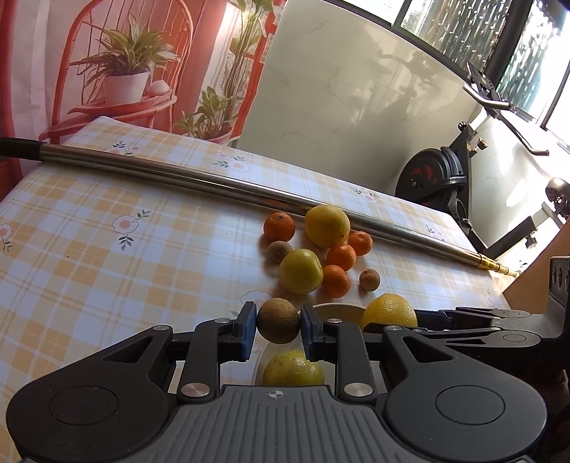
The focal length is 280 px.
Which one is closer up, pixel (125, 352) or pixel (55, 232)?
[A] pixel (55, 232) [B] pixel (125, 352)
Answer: B
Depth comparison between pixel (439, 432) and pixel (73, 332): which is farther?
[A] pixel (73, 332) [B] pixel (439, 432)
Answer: A
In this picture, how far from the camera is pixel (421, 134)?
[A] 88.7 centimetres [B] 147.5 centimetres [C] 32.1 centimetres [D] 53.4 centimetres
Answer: B
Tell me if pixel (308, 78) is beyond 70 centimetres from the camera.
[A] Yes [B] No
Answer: A
